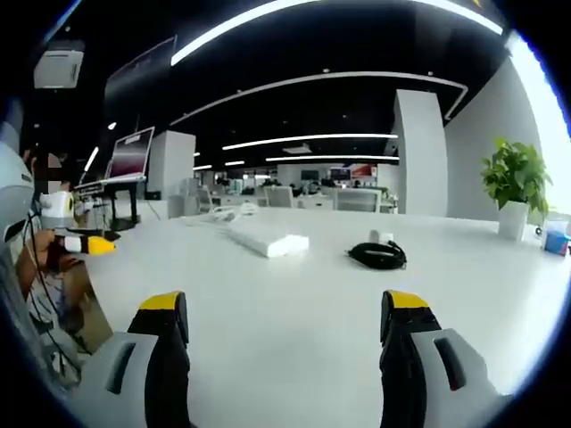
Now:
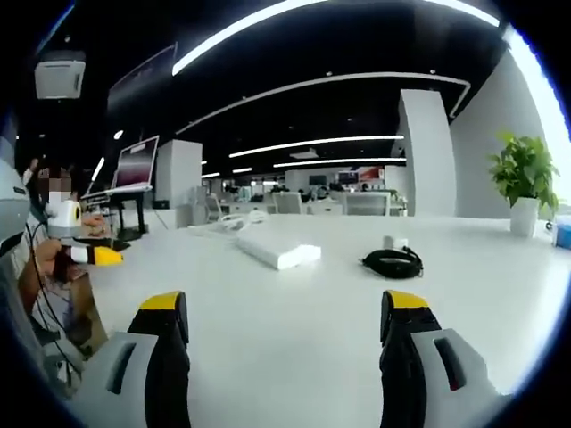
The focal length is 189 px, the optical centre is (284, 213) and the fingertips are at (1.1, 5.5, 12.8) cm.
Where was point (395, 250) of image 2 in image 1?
[381, 243]
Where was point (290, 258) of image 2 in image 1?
[279, 246]
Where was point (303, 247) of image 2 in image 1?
[291, 237]
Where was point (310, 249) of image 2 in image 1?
[298, 239]
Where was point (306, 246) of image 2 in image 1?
[294, 236]
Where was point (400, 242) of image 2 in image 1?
[385, 237]
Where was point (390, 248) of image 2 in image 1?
[376, 241]
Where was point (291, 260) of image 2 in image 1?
[280, 249]
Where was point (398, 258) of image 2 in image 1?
[383, 251]
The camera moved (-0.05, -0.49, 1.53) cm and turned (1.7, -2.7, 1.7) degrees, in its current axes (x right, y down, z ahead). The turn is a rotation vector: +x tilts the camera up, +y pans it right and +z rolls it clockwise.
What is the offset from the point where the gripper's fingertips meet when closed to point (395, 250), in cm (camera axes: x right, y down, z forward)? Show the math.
Match in image 1: (381, 243)
Lens distortion: too large to triangulate
Estimated depth ≈ 29.5 cm
Right of the camera ≈ 20.2 cm
Down from the camera ≈ 6.7 cm
Offset = (right, down, depth) − fingertips = (20.2, 6.7, 29.5) − (1.1, 5.5, 12.8) = (19.1, 1.2, 16.7) cm
Between the fingers? no
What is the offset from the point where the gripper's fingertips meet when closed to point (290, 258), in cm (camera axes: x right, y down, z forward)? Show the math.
Match in image 1: (279, 246)
Lens distortion: small
With the camera's turn undone = (279, 246) rotated by (-1.7, 2.7, -1.7) degrees = (289, 252)
Parallax in y = 252 − 258 = -6 px, too small to triangulate
Estimated depth ≈ 30.6 cm
Right of the camera = (x − centre x) × depth / focal length = (290 − 284) × 30.6 / 189 = 1.0 cm
Down from the camera = (y − centre y) × depth / focal length = (258 − 213) × 30.6 / 189 = 7.3 cm
Offset = (right, down, depth) − fingertips = (1.0, 7.3, 30.6) − (1.1, 5.5, 12.8) = (-0.1, 1.8, 17.8) cm
Between the fingers? no
